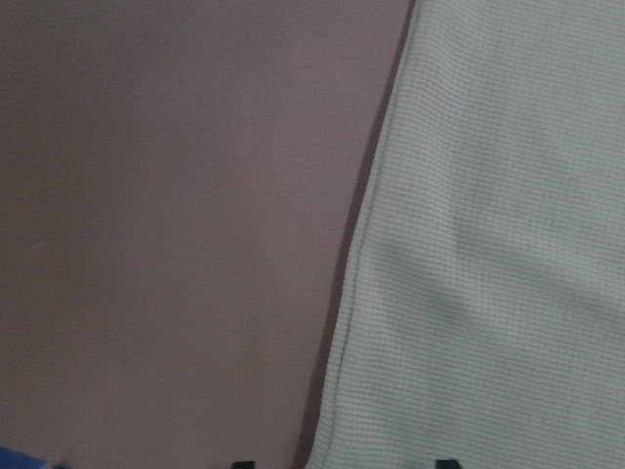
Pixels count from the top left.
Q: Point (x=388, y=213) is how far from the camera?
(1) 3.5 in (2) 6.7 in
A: (2)
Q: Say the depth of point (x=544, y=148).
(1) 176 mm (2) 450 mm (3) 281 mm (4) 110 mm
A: (1)
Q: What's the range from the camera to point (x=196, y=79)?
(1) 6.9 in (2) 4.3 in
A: (1)
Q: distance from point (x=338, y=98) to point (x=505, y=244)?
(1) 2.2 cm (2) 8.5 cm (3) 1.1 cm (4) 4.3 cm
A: (2)
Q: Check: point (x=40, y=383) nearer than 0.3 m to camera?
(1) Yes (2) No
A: (1)
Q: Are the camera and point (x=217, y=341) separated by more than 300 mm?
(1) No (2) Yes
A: (1)
